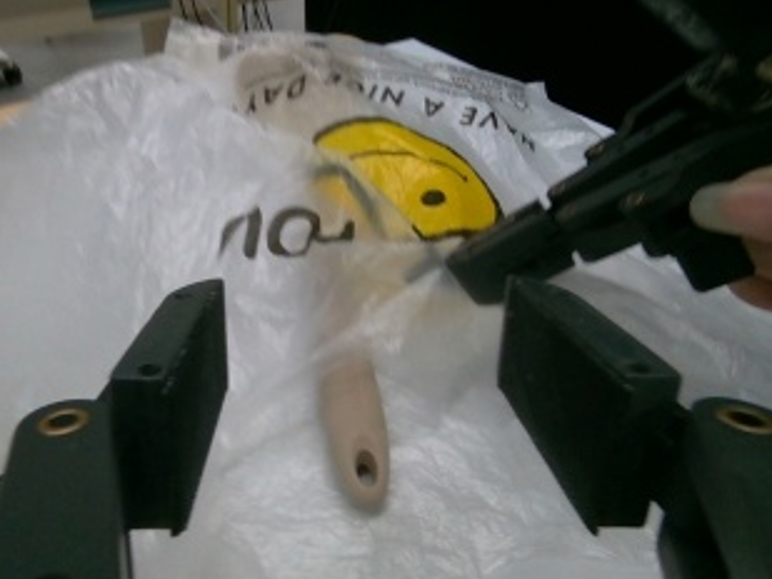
Looking at the picture, what's the actual width of the pale wooden handle in millimetres?
23 mm
